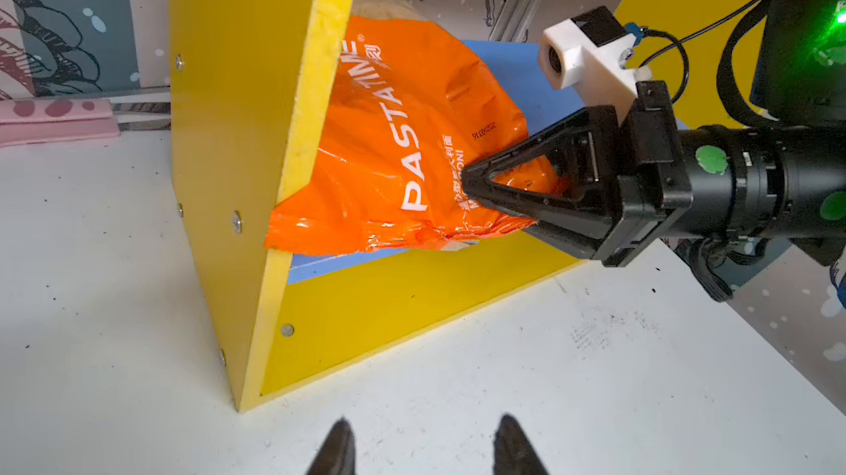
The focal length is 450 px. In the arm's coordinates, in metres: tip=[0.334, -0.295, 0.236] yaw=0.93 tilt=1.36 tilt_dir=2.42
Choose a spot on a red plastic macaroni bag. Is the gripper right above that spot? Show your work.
Red plastic macaroni bag: at (422, 112)
Going straight down, the gripper lands: below the picture
Offset right in the picture ≈ 0.013 m
Offset up in the picture ≈ 0.173 m
Picture right, in the arm's axes = (cos(yaw), sin(yaw)) = (cos(0.93), sin(0.93)) = (0.598, 0.802)
Picture up, in the arm's axes = (-sin(yaw), cos(yaw)) = (-0.802, 0.598)
Move = offset right × picture right + offset up × picture up = 0.013 × (0.598, 0.802) + 0.173 × (-0.802, 0.598) = (-0.131, 0.114) m
Goal = tip + move = (0.334, -0.295) + (-0.131, 0.114) = (0.203, -0.181) m
Distance to move = √((-0.131)² + 0.114²) = 0.174 m
Lined up (within 0.02 m)? 0.174 ≥ 0.02, so no
